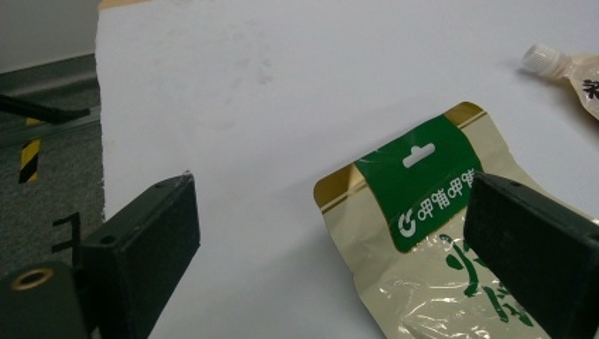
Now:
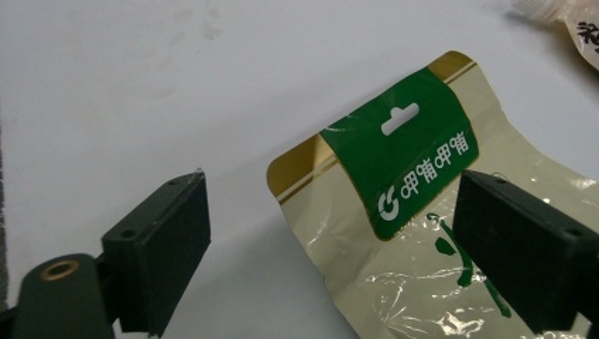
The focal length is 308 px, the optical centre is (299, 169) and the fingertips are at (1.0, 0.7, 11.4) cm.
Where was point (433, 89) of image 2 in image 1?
[447, 133]
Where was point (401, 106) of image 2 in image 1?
[420, 145]
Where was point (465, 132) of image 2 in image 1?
[475, 169]
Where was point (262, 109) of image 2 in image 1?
[306, 141]
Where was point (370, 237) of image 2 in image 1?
[391, 248]
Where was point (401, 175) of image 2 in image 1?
[419, 201]
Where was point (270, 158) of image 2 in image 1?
[317, 179]
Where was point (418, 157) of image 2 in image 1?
[434, 187]
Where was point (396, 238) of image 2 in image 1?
[412, 251]
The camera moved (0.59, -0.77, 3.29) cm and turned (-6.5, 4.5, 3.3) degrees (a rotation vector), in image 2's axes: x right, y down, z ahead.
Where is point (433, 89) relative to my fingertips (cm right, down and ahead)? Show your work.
In image 1: (447, 133)
Lens distortion: small
Corrected for the turn = (447, 133) rotated by (6.5, -4.5, -3.3) degrees = (418, 91)
Disparity in x = 418 − 433 = -15 px
Pixels from centre = 418 − 299 = 119 px
Depth = (focal length × move right − pixels from centre × move ahead) / disparity = (308 × 0.59 − 119 × 3.29) / (-15) = (181.72 − 391.51) / (-15) = -209.79 / (-15) = 14.0 cm
Right of the camera = (x − centre x) × depth / focal length = (433 − 299) × 14.0 / 308 = 6.1 cm
Down from the camera = (y − centre y) × depth / focal length = (89 − 169) × 14.0 / 308 = -3.6 cm
Offset = (right, down, depth) − fingertips = (6.1, -3.6, 14.0) − (1.0, 0.7, 11.4) = (5.1, -4.3, 2.6) cm
Between the fingers? no
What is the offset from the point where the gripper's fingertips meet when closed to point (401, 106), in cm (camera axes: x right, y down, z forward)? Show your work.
In image 1: (420, 145)
Lens distortion: small
Corrected for the turn = (420, 145) rotated by (6.5, -4.5, -3.3) degrees = (392, 104)
Disparity in x = 392 − 401 = -9 px, too small to triangulate
Estimated depth ≈ 12.4 cm
Right of the camera = (x − centre x) × depth / focal length = (401 − 299) × 12.4 / 308 = 4.1 cm
Down from the camera = (y − centre y) × depth / focal length = (106 − 169) × 12.4 / 308 = -2.5 cm
Offset = (right, down, depth) − fingertips = (4.1, -2.5, 12.4) − (1.0, 0.7, 11.4) = (3.1, -3.2, 1.0) cm
Between the fingers? no
